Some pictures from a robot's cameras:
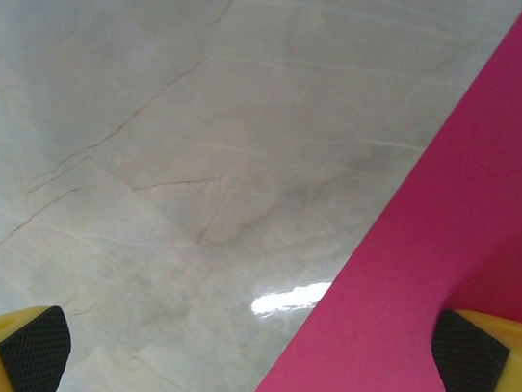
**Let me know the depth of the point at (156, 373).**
About 5.3 inches.

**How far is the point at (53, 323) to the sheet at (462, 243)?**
Around 3.7 inches.

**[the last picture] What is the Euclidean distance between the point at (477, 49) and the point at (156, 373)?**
I get 5.3 inches.

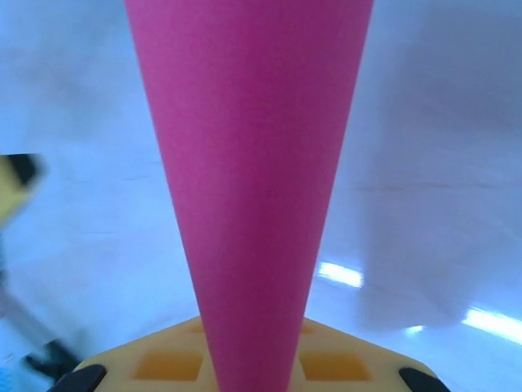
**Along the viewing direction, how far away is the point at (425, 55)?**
Looks like 5.9 inches.

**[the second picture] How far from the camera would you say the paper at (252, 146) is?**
I'd say 1.8 inches.

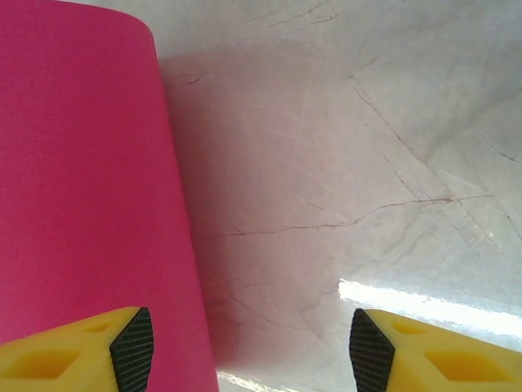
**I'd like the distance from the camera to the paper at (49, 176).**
Its depth is about 4.8 inches.

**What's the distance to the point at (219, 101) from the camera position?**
7.1 inches or so.

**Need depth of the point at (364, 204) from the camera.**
6.2 inches, roughly.

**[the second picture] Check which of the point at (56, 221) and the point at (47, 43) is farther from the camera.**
the point at (56, 221)

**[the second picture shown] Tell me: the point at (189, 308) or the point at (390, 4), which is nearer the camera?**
The closer one is the point at (390, 4).

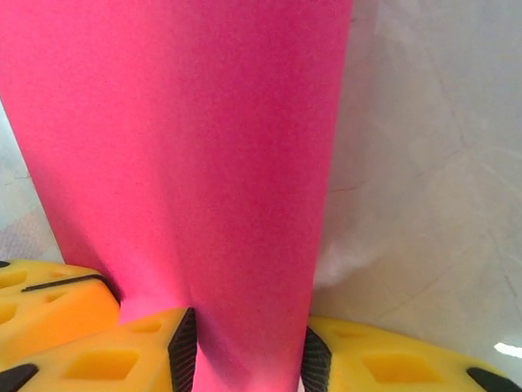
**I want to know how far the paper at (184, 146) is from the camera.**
About 2.7 inches from the camera.

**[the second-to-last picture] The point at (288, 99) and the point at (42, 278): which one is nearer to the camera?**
The point at (42, 278) is nearer the lens.

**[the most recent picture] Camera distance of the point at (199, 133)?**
2.6 inches, roughly.

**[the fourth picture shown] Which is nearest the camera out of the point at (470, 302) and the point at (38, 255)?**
The point at (470, 302) is nearer the lens.

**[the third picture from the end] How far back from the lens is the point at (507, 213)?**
It's 5.7 inches away.

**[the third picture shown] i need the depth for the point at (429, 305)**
I'd estimate 6.0 inches.

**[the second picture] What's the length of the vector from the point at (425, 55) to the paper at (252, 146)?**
5.2 inches

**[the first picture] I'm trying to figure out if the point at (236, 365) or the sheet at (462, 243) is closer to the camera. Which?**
Pretty sure it's the sheet at (462, 243).

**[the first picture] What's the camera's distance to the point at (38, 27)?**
Around 3.6 inches.

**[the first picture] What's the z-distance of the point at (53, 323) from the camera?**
About 3.4 inches.

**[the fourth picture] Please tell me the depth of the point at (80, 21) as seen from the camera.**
It's 2.6 inches away.

